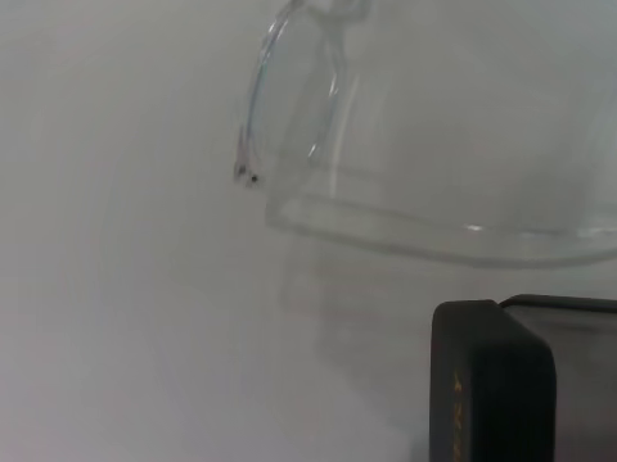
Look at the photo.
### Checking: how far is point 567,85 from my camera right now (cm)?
26.4 centimeters.

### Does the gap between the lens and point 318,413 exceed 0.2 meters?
Yes.

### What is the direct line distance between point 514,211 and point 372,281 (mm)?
56 millimeters.

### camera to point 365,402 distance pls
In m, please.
0.283 meters.

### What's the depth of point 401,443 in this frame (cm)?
27.6 centimeters.

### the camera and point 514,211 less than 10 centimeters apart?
No.

